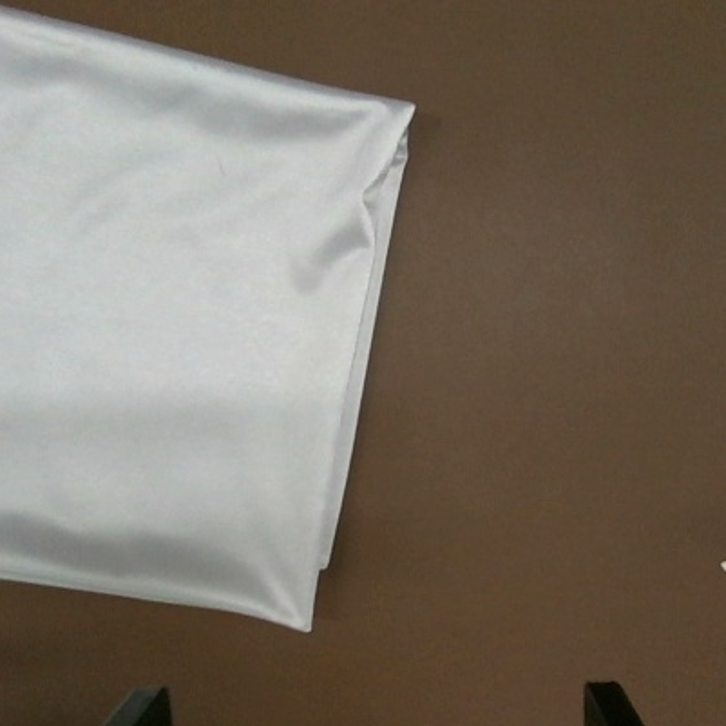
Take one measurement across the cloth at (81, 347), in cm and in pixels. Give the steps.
Actual size ≈ 35.1 cm
Endpoints: (44, 584), (130, 40)
Size in pixels = sqrt((130 - 44)^2 + (584 - 40)^2) = 551 px
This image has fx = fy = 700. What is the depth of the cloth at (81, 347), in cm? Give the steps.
Distance from the camera = focal length * actual size / size in pixels = 700 * 35.1 / 551 = 44.6 cm
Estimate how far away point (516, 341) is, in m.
0.481
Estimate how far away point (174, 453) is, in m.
0.461
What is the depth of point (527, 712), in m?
0.518
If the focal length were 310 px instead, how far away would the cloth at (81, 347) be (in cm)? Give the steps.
Distance from the camera = focal length * actual size / size in pixels = 310 * 35.1 / 551 = 19.7 cm
